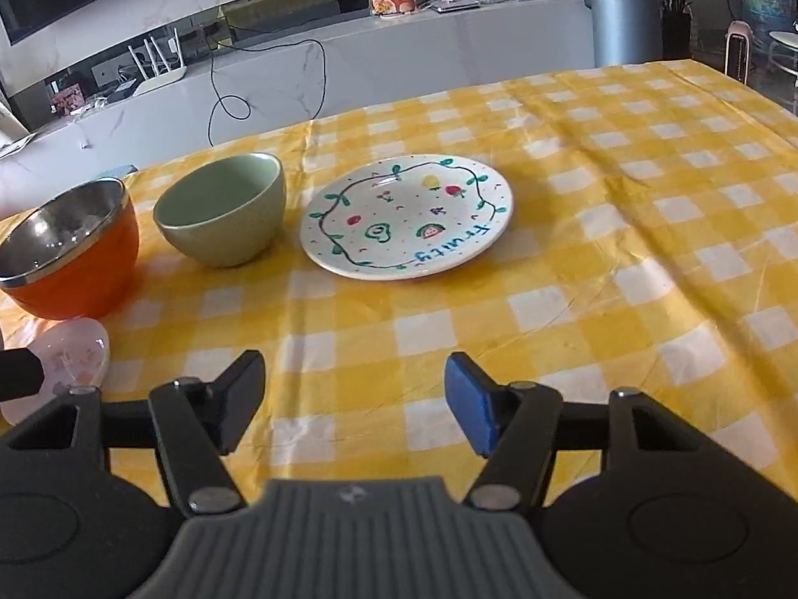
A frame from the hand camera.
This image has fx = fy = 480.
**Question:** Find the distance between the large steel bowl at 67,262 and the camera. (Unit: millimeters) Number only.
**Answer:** 254

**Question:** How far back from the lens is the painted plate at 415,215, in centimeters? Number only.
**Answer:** 30.7

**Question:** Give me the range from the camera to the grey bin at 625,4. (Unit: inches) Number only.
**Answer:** 42.3

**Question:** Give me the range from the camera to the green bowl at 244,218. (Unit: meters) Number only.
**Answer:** 0.279

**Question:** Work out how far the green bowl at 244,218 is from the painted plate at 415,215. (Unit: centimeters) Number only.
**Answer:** 10.8

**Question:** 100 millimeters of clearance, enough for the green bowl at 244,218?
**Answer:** Yes.

